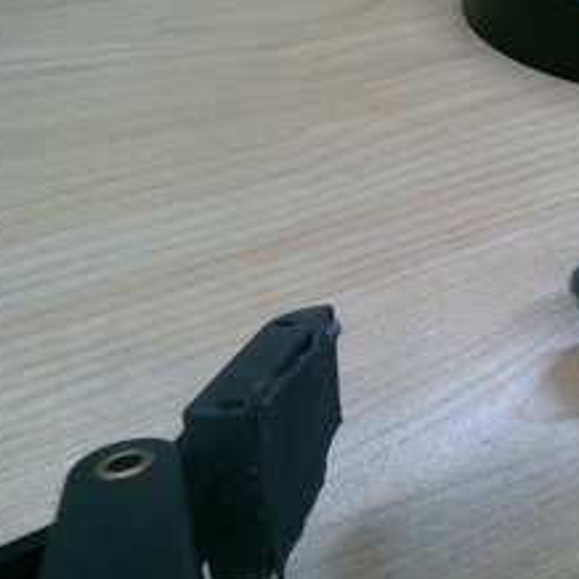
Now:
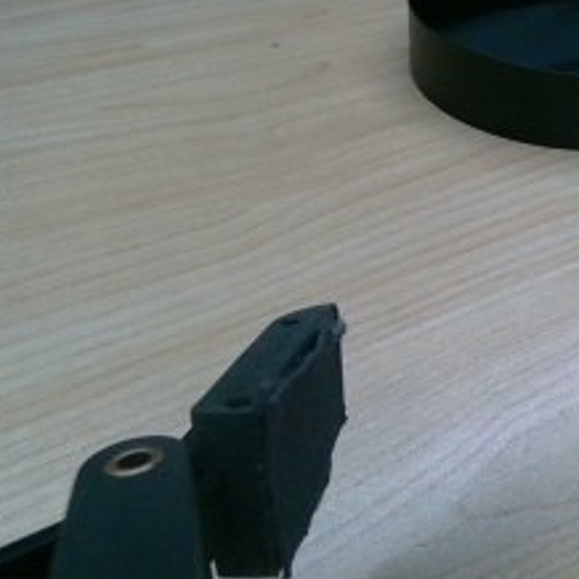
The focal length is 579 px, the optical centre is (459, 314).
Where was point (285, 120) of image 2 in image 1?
[339, 50]
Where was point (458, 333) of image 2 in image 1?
[515, 254]
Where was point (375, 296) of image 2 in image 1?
[433, 216]
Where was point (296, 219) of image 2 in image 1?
[353, 142]
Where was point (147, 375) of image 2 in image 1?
[214, 277]
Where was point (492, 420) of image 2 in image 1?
[550, 335]
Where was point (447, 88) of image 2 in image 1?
[502, 24]
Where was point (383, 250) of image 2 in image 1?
[440, 175]
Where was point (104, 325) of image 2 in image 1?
[170, 229]
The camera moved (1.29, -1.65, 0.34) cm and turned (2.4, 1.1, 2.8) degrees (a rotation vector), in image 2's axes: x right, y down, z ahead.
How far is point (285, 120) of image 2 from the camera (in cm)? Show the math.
Same point in image 1: (339, 50)
Lens distortion: small
Corrected for the turn = (339, 50) rotated by (-2.4, -1.1, -2.8) degrees = (318, 84)
Disparity in y = 84 - 120 = -36 px
Pixels from centre = 84 - 314 = -230 px
Depth = (focal length · move down - pixels from centre · move ahead) / disparity = (579 · (-1.65) - (-230) · 0.34) / (-36) = (-955.35 - (-78.2)) / (-36) = -877.15 / (-36) = 24.4 cm
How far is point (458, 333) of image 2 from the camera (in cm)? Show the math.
Same point in image 1: (515, 254)
Lens distortion: small
Corrected for the turn = (515, 254) rotated by (-2.4, -1.1, -2.8) degrees = (501, 276)
Disparity in y = 276 - 333 = -57 px
Pixels from centre = 276 - 314 = -38 px
Depth = (focal length · move down - pixels from centre · move ahead) / disparity = (579 · (-1.65) - (-38) · 0.34) / (-57) = (-955.35 - (-12.92)) / (-57) = -942.43 / (-57) = 16.5 cm
